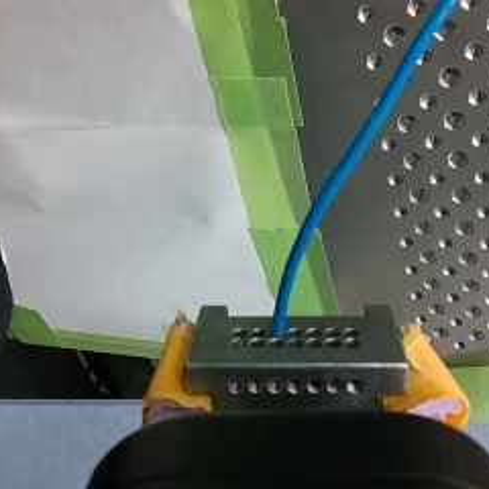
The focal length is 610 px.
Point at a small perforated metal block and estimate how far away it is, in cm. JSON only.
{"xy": [327, 369], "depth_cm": 11.3}
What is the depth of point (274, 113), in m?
0.294
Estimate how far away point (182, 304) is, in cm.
43.7
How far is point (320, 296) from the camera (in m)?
0.376
